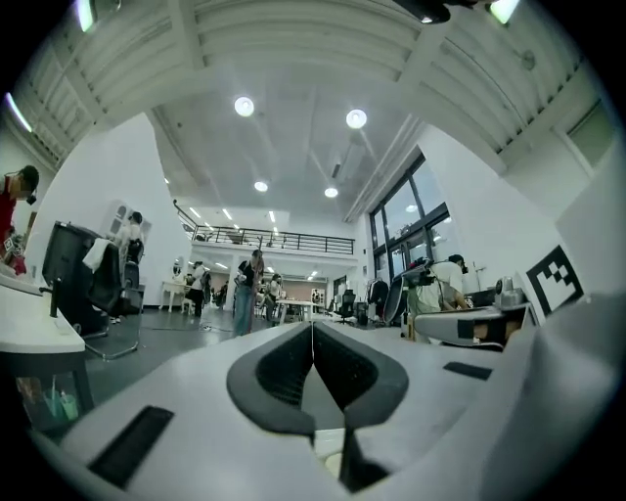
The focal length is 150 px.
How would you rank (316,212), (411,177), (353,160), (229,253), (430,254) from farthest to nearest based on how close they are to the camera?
(316,212) → (229,253) → (353,160) → (411,177) → (430,254)

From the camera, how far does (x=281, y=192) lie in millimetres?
6326

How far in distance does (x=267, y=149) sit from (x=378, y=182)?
4113 mm

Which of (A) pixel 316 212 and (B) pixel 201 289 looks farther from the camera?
(A) pixel 316 212

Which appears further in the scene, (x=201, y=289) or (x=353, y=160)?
(x=353, y=160)

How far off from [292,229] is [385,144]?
16.982 ft

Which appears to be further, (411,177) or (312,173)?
(312,173)

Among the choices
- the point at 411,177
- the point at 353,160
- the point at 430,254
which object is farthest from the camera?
the point at 353,160

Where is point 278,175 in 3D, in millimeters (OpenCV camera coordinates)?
(-1348, -3032, 5591)

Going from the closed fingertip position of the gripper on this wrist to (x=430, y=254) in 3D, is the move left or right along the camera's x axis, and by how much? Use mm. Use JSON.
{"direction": "right", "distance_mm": 2833}

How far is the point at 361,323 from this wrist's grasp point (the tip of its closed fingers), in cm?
527.4

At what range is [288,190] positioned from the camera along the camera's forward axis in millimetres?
6215

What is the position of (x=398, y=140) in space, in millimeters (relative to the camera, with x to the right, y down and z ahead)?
(2412, -3034, 3190)

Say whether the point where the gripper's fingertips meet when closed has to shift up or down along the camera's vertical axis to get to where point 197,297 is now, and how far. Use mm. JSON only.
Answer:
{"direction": "down", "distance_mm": 1207}

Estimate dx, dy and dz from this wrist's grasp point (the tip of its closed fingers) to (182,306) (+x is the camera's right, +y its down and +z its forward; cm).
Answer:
(-349.9, 149.3, 300.0)

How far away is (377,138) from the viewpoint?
3705 millimetres

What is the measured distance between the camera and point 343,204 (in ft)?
21.612

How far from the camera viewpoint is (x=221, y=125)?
11.999ft

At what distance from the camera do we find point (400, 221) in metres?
4.253

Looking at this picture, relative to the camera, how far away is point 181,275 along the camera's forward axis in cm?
362.3

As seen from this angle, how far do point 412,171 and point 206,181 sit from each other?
27.360 feet

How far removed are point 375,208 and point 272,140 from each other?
471.4cm

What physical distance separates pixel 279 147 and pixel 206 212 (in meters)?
5.921

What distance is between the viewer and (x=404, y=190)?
161.47 inches

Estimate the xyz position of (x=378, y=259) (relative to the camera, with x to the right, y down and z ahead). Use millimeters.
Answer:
(2526, 379, 5317)

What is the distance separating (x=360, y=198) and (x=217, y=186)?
21.460 ft

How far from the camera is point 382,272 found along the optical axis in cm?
483.5
